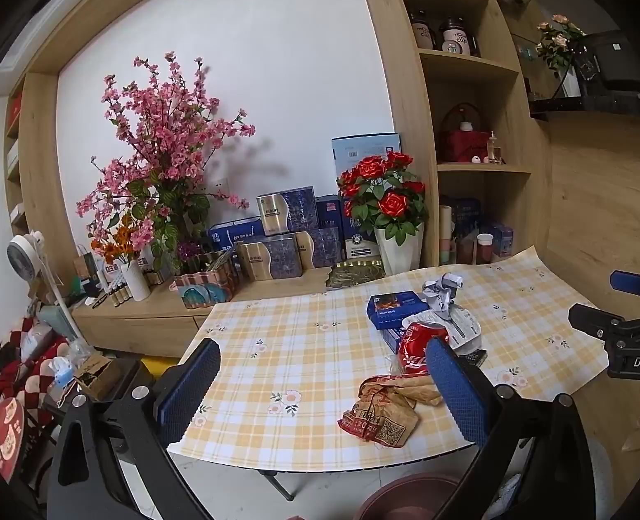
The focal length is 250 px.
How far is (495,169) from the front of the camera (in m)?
0.641

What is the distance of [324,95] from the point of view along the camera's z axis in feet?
3.000

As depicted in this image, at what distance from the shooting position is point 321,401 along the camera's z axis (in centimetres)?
41.9

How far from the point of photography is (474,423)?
0.197 ft

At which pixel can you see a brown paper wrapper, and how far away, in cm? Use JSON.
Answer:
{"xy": [385, 408], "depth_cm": 33.2}

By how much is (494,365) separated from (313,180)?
3.106ft

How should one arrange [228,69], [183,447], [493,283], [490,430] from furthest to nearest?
1. [228,69]
2. [493,283]
3. [183,447]
4. [490,430]

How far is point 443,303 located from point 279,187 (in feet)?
2.782

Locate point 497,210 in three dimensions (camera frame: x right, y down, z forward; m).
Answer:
(0.780, -0.224, 0.908)

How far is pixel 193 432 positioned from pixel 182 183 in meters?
0.923

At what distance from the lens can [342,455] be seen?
30.7 cm

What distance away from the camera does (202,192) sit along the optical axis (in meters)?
1.048

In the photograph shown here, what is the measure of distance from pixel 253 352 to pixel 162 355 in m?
0.751

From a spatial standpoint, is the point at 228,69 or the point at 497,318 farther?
the point at 228,69

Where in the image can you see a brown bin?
(405,501)

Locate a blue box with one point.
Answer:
[397,307]

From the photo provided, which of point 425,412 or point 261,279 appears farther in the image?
point 261,279

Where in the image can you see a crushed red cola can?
(420, 348)

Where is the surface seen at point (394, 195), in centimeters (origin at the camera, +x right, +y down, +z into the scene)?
(21.4, -18.8, 69.7)

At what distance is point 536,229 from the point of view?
684mm

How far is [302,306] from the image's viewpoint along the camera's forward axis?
737 mm
